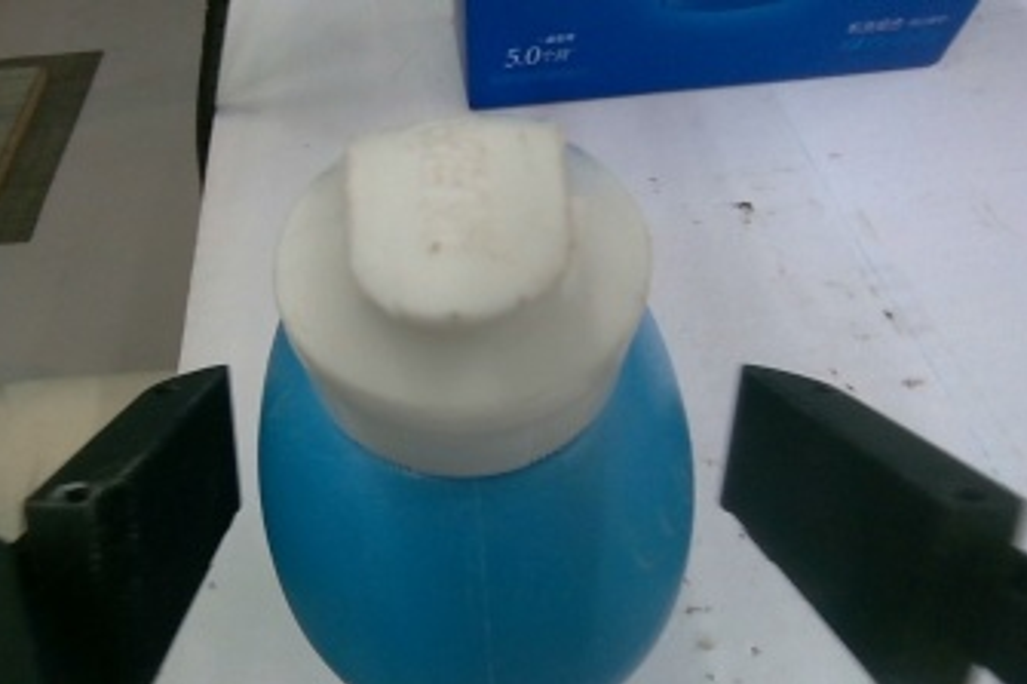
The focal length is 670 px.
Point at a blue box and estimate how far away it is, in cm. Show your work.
Location: (547, 50)
Edge pixels: (464, 53), (942, 53)
Apparent size = 942 - 464 = 478 px
Actual size ~ 24.3 cm
Depth = focal length * actual size / apparent size = 670 * 24.3 / 478 = 34.1 cm
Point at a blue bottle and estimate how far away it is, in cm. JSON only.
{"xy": [498, 624], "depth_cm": 8.2}
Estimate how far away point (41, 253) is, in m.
1.190
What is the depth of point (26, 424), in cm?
40.8
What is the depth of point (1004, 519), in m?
0.063
